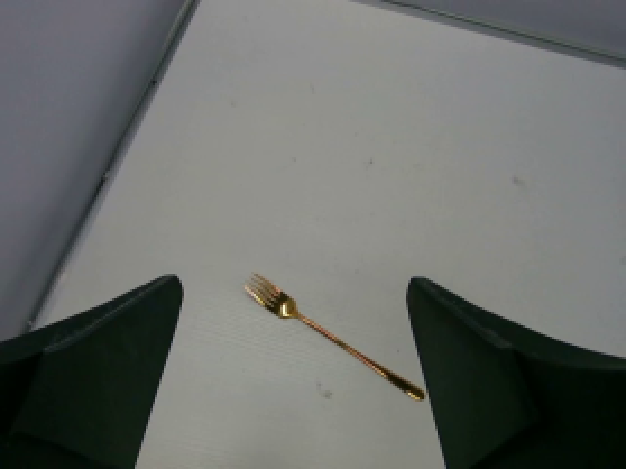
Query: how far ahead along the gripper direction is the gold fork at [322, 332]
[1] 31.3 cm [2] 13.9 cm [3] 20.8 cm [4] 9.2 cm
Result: 4
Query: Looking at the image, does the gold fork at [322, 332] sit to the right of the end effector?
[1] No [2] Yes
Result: 2
